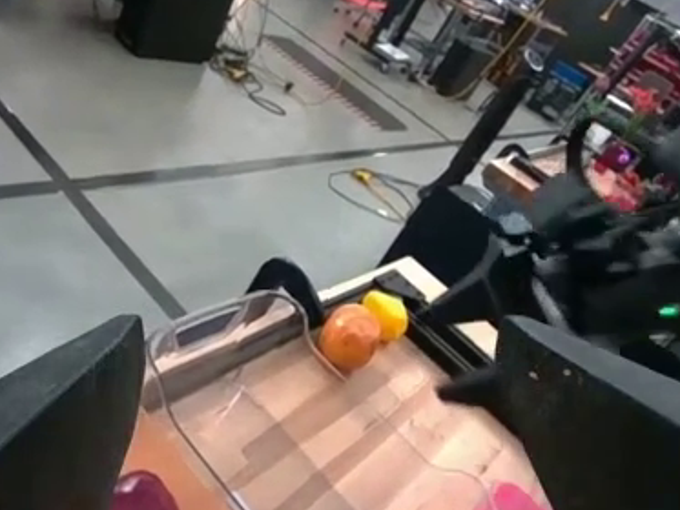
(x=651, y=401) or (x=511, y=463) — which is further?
(x=511, y=463)

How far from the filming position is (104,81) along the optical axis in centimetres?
286.9

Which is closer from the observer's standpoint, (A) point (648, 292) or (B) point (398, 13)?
(A) point (648, 292)

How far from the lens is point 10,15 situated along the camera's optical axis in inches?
115.32

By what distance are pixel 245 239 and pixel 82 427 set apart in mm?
2324

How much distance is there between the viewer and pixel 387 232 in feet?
10.038

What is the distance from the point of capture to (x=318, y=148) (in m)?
3.497

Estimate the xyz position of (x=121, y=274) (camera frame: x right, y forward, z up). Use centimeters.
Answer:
(-71.2, 185.3, -6.2)

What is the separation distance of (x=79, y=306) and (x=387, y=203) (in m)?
2.025

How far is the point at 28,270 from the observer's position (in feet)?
5.457

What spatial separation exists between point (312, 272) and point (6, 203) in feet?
3.858

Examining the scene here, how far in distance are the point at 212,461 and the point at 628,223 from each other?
0.347m

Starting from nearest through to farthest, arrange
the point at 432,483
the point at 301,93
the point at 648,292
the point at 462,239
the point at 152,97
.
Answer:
1. the point at 648,292
2. the point at 432,483
3. the point at 462,239
4. the point at 152,97
5. the point at 301,93

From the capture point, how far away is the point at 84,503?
78mm

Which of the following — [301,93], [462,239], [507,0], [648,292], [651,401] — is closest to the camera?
[651,401]

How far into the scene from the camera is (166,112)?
9.638 feet

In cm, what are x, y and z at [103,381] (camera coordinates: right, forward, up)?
(-3.4, 8.2, -1.8)

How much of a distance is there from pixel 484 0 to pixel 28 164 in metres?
4.312

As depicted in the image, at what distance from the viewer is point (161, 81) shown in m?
3.192

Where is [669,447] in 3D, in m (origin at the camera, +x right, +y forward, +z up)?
(0.037, 0.072, -0.022)

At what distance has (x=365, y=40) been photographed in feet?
18.456

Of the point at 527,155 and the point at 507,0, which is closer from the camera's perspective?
the point at 527,155

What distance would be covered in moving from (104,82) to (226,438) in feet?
9.216
